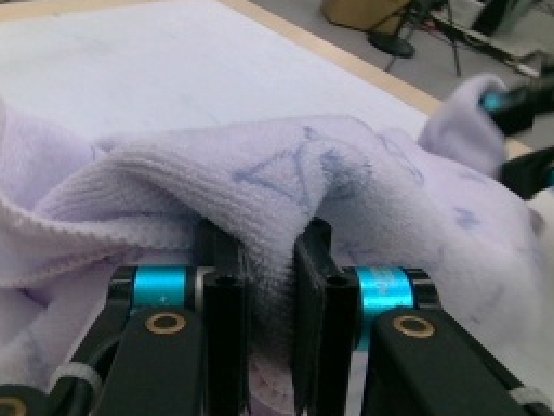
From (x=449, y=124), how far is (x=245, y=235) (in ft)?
0.691

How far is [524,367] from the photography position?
0.245m

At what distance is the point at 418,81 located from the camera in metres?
2.389

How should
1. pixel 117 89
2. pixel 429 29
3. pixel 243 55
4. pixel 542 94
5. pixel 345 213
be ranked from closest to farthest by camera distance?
pixel 345 213, pixel 542 94, pixel 117 89, pixel 243 55, pixel 429 29

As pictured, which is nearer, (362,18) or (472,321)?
(472,321)

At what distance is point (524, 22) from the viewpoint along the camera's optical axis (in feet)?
11.938

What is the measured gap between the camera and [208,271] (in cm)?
7.9

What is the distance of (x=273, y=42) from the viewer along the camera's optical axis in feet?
1.556

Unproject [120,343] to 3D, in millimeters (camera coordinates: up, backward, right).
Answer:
(-19, -62, -22)

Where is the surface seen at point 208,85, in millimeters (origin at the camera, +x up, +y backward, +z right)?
(95, -366, -54)

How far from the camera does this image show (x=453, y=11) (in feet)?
9.812

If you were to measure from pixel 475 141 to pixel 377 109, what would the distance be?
17.3cm

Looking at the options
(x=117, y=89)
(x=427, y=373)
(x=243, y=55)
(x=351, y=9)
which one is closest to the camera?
(x=427, y=373)

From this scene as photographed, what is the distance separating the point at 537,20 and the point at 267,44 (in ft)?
13.217

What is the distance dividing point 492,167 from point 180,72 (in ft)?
0.764

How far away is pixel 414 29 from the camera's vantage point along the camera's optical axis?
2.788 meters

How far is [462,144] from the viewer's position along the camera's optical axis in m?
0.263

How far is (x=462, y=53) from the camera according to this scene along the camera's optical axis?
2.936 m

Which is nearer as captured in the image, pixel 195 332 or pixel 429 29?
pixel 195 332

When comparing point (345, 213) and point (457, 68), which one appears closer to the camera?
point (345, 213)

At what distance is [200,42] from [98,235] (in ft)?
1.197

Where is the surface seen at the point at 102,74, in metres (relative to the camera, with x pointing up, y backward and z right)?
(0.096, -0.328, -0.125)
